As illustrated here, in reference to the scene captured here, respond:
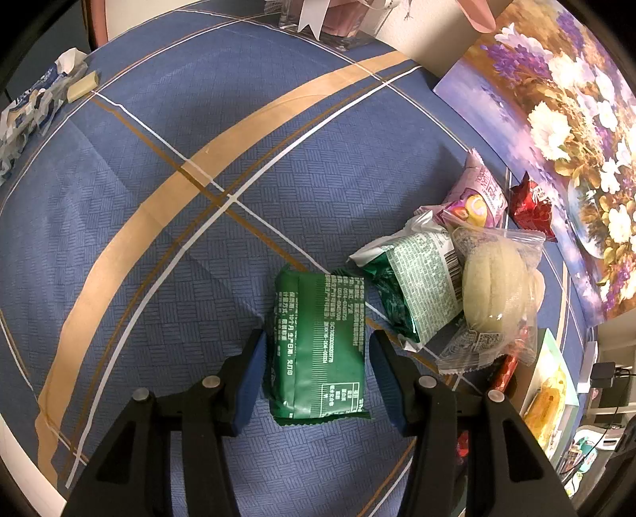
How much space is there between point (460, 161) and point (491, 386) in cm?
22.0

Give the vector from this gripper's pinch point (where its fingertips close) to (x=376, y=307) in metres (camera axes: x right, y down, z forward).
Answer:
(0.037, -0.014, 0.015)

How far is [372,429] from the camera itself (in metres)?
0.129

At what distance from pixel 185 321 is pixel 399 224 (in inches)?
5.95

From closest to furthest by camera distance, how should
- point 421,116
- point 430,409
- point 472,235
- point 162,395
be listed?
point 430,409, point 162,395, point 472,235, point 421,116

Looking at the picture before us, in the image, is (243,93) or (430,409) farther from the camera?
(243,93)

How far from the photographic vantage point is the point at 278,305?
4.27 inches

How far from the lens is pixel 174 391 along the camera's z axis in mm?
106

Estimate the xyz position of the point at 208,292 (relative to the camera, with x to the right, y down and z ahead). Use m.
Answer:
(-0.059, 0.011, 0.123)

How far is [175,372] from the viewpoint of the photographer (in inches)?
4.27

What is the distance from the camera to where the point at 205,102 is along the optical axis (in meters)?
0.147

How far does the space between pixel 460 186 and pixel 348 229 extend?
10.0 cm

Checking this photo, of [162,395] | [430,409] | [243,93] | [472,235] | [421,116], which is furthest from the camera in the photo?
[421,116]

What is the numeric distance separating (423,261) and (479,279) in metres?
0.036

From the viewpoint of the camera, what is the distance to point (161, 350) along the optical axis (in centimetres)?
10.9

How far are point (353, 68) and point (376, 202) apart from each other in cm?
18.5

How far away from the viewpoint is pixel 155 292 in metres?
0.114

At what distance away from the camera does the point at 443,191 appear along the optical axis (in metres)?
0.188

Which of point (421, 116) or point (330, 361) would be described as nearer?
point (330, 361)

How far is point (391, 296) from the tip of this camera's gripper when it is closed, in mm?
47

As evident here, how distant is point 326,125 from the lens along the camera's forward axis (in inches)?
6.66

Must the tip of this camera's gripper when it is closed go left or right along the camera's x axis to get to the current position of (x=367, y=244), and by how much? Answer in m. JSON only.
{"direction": "right", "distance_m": 0.030}

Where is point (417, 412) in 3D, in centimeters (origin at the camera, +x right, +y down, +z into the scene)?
(3.3, 4.6, 6.6)

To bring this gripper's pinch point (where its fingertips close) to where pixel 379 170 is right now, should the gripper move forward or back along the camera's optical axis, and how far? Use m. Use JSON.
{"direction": "forward", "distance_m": 0.041}

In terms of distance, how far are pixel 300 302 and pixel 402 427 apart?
0.222ft

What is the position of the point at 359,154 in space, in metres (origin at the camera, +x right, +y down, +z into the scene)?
(0.032, -0.090, 0.170)
